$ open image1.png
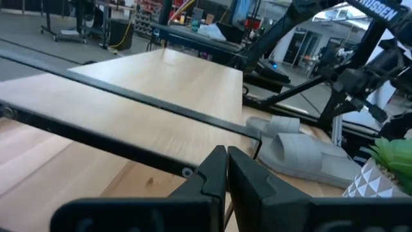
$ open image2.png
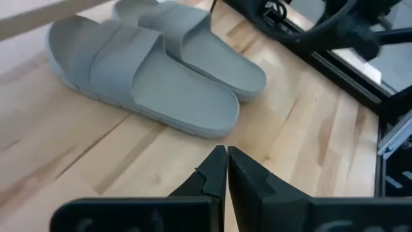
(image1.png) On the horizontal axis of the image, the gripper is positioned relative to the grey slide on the left.
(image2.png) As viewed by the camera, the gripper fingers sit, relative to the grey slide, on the right.
